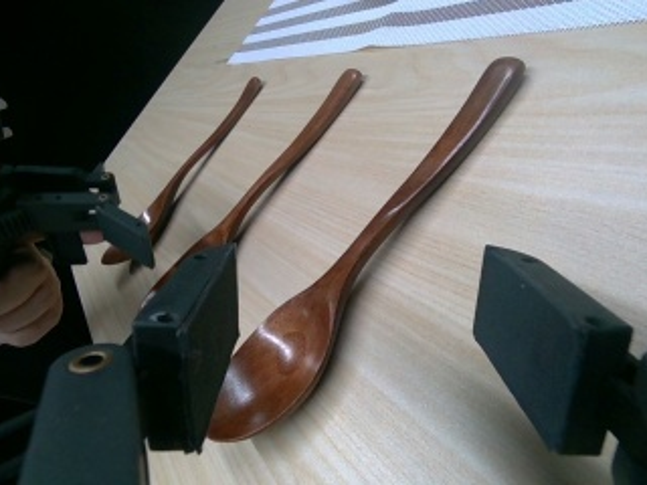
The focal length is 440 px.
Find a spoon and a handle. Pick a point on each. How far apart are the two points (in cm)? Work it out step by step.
Spoon: at (278, 362), depth ≈ 16.1 cm
Handle: at (498, 83), depth ≈ 16.7 cm
Offset across the image ≈ 13.4 cm
Depth offset = 16.7 − 16.1 = 0.6 cm
Distance = √(offset across the image² + depth offset²) = √(13.4² + 0.6²) = 13.4 cm
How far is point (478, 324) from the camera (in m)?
0.099
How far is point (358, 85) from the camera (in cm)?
24.9
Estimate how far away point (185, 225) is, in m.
0.307
